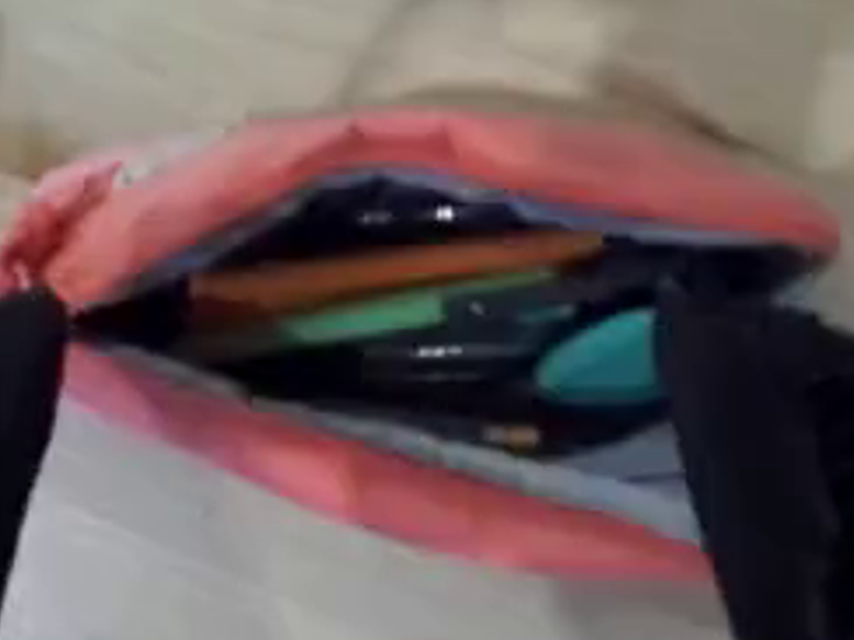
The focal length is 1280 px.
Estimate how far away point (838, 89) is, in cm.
35.7
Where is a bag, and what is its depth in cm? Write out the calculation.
Position in the image: (253, 211)
Opposite edges: (317, 507), (456, 107)
Size in the image = sqrt((456 - 317)^2 + (507 - 107)^2) = 423 px
Real size ≈ 10.1 cm
Depth = focal length * real size / size in the image = 1280 * 10.1 / 423 = 30.6 cm
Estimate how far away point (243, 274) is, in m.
0.35
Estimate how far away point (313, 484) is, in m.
0.31
